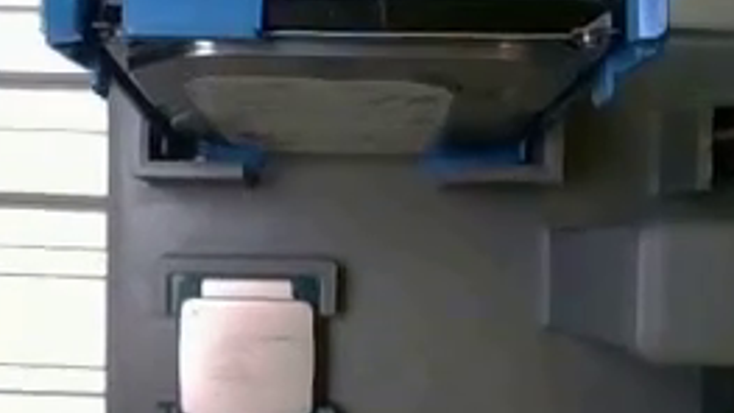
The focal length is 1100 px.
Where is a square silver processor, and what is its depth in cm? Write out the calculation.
Location: (246, 353)
Edges: (180, 357), (313, 357)
Size in pixels = 313 − 180 = 133 px
Actual size ≈ 4.2 cm
Distance = focal length × actual size ÷ size in pixels = 1100 × 4.2 ÷ 133 = 34.7 cm
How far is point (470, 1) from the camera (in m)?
0.207
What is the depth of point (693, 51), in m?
0.356
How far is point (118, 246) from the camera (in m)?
0.361
